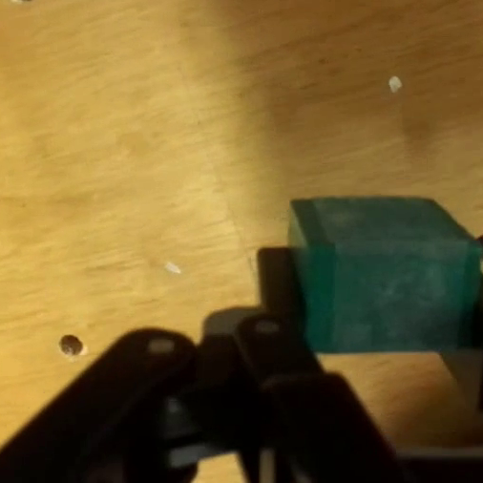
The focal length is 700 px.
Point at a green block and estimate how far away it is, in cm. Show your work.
Position in the image: (385, 250)
Endpoints: (298, 275), (480, 275)
Size in pixels = 480 − 298 = 182 px
True size ≈ 3.7 cm
Distance from the camera = focal length × true size ÷ size in pixels = 700 × 3.7 ÷ 182 = 14.2 cm
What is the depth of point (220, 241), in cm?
25.2
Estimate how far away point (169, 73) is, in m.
0.23
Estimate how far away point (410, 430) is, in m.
0.27
